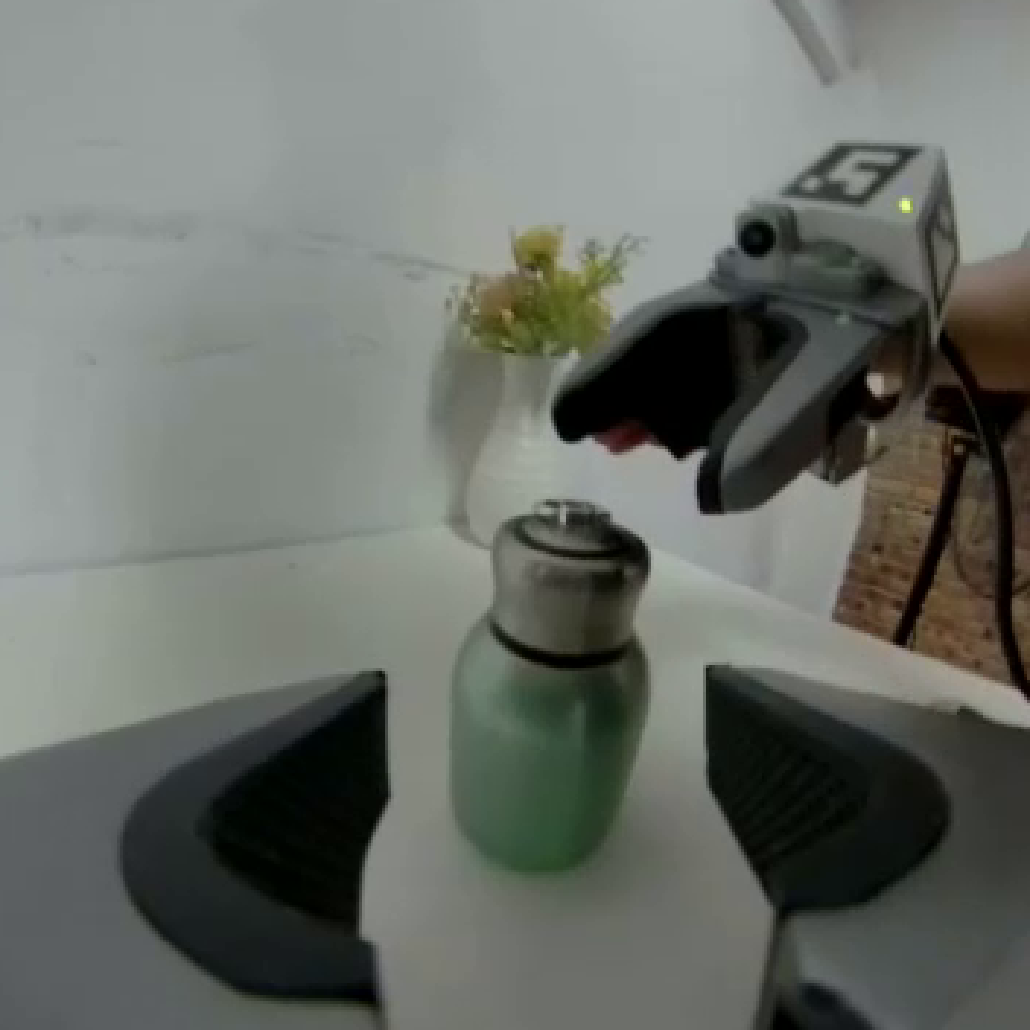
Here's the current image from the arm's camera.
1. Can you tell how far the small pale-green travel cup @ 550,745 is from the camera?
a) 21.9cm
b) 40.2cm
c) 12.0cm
c
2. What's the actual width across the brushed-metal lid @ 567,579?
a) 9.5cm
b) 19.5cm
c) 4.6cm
c
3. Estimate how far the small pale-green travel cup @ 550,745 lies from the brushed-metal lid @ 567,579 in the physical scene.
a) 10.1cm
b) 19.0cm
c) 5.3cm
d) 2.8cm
c
